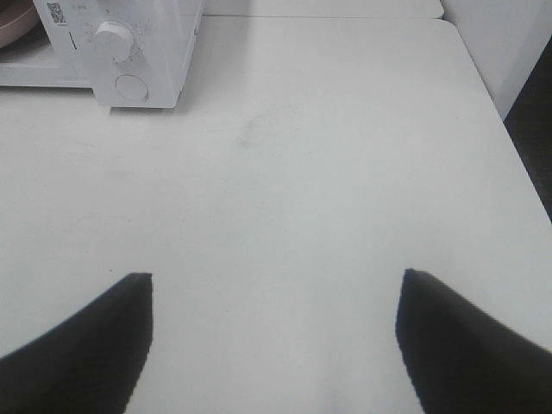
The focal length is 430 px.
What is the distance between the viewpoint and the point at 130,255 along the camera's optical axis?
15.59 inches

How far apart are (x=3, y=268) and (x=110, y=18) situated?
252 mm

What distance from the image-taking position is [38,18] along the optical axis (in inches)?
21.25

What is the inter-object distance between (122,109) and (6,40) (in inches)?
5.82

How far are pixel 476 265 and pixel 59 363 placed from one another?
1.276ft

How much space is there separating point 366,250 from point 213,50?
37.8 centimetres

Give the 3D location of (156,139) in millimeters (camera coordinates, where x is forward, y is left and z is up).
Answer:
(498, 138, 59)

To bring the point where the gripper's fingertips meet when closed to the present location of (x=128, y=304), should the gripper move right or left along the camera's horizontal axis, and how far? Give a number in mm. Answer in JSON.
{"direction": "left", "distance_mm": 34}

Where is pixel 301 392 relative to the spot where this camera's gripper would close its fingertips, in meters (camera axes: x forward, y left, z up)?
(0.199, -0.018, -0.117)

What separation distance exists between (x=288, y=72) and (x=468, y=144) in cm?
24.7

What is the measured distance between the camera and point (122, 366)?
98 mm

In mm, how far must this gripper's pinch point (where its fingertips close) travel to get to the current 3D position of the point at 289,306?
254

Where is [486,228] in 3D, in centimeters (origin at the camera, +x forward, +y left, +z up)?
(42.2, -20.3, -3.6)

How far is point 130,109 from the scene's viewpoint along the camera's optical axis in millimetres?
532

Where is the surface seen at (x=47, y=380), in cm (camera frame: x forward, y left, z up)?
(6.8, 3.6, -3.0)

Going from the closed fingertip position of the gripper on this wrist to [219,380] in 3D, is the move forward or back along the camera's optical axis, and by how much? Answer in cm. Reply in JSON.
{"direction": "forward", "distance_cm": 20.4}

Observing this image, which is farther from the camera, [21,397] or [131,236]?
[131,236]

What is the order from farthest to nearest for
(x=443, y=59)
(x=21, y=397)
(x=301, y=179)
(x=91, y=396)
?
(x=443, y=59) > (x=301, y=179) > (x=91, y=396) > (x=21, y=397)

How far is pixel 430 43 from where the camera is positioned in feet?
2.110

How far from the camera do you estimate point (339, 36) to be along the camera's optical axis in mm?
650

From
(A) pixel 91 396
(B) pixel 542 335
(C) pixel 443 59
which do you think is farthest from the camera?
(C) pixel 443 59

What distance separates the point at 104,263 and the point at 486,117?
462 mm

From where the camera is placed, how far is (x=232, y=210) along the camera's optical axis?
17.02 inches

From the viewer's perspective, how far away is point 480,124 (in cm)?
52.4

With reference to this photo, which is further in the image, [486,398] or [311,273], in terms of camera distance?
[311,273]

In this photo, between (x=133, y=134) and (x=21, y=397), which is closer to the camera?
(x=21, y=397)

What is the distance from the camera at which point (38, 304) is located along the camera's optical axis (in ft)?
1.194
